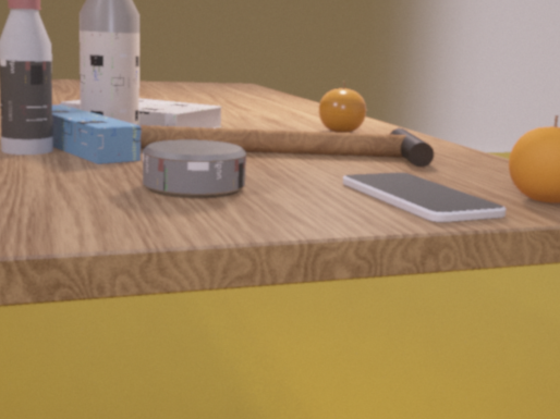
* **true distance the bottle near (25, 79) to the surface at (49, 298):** 0.353m
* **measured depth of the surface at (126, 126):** 0.723m
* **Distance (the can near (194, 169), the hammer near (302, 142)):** 0.244m
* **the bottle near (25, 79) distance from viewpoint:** 0.729m
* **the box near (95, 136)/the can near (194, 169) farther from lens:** the box
